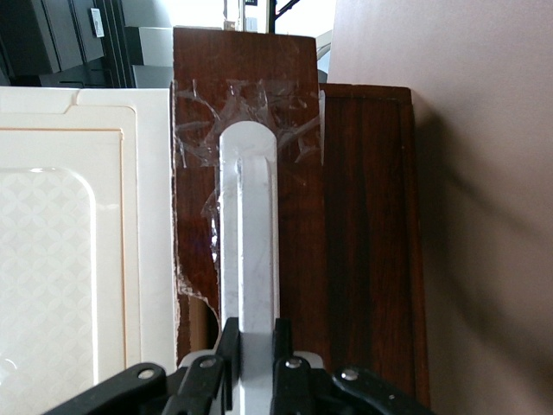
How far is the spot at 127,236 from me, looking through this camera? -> ~27.1cm
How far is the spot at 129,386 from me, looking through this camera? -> ~10.0cm
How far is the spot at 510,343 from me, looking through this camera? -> ~20.6cm
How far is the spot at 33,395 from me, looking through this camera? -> ~25.8cm
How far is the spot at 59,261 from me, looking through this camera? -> ~26.5cm
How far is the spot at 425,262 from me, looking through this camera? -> ~29.3cm
